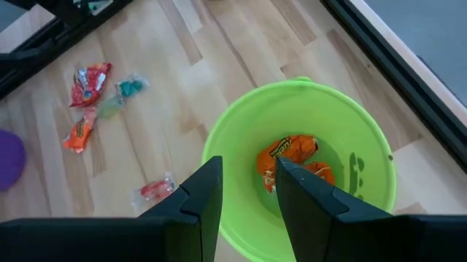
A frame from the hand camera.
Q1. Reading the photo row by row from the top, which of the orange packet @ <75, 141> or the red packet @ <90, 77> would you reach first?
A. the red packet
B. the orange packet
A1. A

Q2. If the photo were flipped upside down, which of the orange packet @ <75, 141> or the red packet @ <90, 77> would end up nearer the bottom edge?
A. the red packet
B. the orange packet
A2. A

